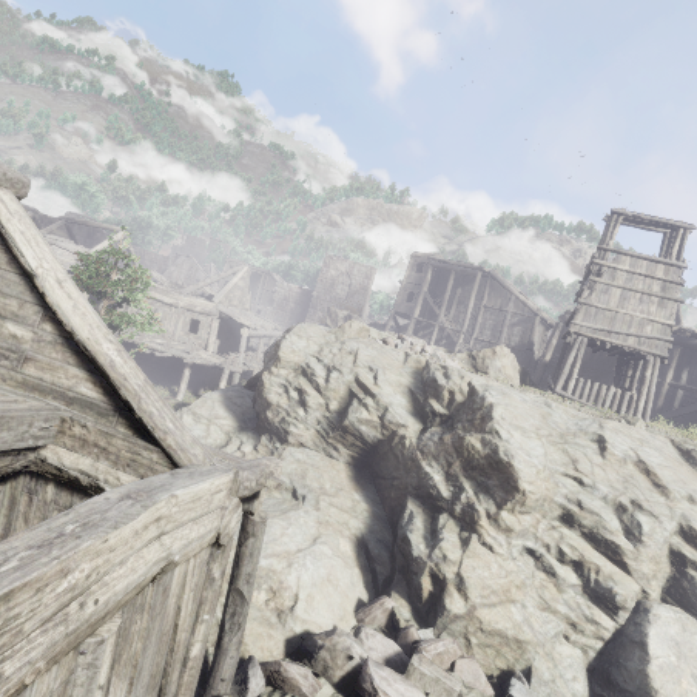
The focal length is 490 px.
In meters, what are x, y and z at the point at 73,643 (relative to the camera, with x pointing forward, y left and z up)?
(3.61, 1.91, -2.05)

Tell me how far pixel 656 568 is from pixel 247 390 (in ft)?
46.9

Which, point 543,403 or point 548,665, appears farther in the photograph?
point 543,403

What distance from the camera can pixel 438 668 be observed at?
9.40m

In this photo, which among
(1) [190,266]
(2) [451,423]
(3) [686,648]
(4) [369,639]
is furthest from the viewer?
(1) [190,266]

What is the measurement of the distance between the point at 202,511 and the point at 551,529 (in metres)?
9.40

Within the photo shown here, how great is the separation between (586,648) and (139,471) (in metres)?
10.5

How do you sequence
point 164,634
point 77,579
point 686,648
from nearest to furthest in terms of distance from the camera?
point 77,579
point 164,634
point 686,648

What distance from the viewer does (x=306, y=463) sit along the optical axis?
15.4 metres

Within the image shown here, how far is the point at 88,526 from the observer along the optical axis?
3.74 meters

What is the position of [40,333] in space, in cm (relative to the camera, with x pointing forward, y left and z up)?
(654, 400, 20)

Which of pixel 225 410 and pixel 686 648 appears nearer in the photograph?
pixel 686 648

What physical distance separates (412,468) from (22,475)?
9.40m

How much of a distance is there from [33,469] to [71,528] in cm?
326

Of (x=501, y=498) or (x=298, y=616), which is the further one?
(x=501, y=498)

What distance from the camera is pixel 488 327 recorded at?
136 ft

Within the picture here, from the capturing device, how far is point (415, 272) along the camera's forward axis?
145 ft

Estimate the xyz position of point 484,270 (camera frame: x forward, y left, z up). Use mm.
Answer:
(40881, -11519, 6591)

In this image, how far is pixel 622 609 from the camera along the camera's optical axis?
11.1 metres

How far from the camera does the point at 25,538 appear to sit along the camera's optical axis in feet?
11.1

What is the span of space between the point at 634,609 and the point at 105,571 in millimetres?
11982

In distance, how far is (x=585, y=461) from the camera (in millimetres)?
12691

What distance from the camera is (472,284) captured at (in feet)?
140
